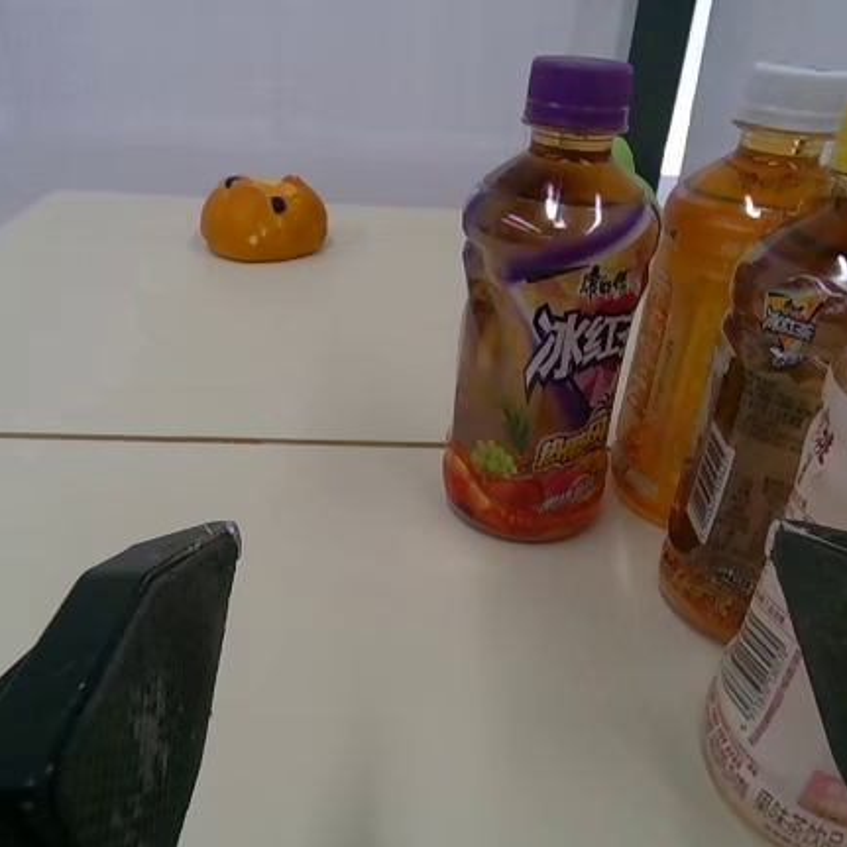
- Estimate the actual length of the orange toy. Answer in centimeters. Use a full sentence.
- End to end, the orange toy spans about 8.4cm.
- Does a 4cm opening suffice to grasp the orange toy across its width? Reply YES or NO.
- NO
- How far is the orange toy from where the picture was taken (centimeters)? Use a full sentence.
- The estimated depth of the orange toy from the camera is 50.1cm.
